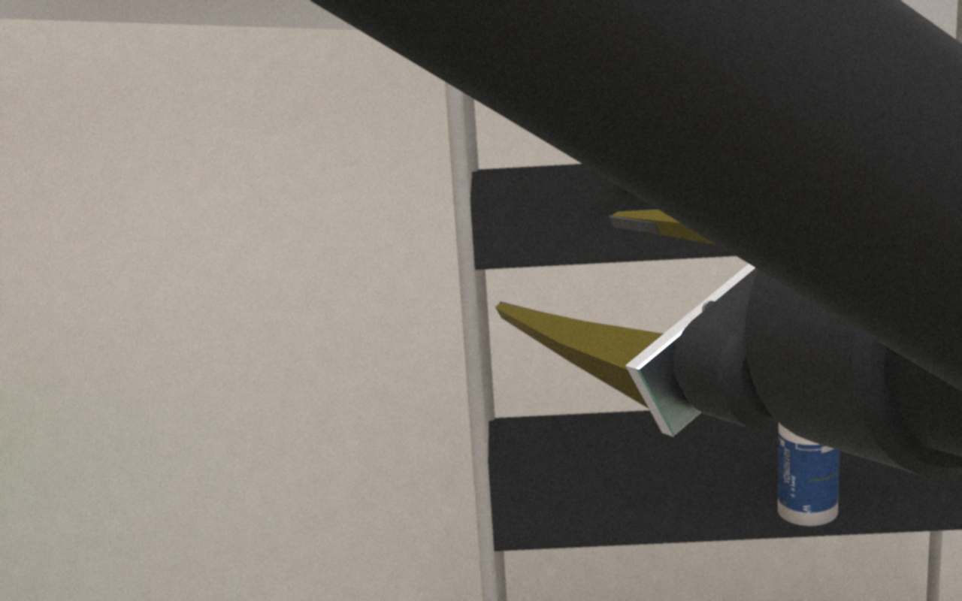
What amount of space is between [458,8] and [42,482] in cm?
236.0

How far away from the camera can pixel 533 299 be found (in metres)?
3.03

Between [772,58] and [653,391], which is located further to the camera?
[653,391]

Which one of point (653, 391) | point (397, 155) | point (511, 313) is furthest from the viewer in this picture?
point (397, 155)

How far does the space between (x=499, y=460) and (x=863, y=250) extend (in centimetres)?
154.1

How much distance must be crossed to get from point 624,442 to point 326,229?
1743mm

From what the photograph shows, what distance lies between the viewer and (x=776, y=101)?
0.821ft

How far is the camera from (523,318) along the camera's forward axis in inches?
20.29

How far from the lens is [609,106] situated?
0.25m

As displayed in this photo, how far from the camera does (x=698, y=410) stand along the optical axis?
1.423 ft

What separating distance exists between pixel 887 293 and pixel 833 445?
0.13m

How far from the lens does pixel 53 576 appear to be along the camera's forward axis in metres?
2.22

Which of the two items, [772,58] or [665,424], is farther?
[665,424]

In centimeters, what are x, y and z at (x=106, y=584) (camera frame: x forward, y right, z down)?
(219.4, -51.2, 38.9)

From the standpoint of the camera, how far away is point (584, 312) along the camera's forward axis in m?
2.96

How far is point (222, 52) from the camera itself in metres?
5.03

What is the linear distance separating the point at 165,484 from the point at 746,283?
6.915 feet

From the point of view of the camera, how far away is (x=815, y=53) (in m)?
0.25

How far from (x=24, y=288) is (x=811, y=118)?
3.15m

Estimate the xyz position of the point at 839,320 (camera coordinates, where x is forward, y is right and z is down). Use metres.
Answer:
(0.374, 0.083, 0.005)

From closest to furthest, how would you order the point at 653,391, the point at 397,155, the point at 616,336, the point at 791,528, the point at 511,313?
1. the point at 653,391
2. the point at 616,336
3. the point at 511,313
4. the point at 791,528
5. the point at 397,155

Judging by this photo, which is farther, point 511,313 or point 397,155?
point 397,155

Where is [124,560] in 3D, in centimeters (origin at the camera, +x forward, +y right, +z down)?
(225.1, -50.0, 36.4)
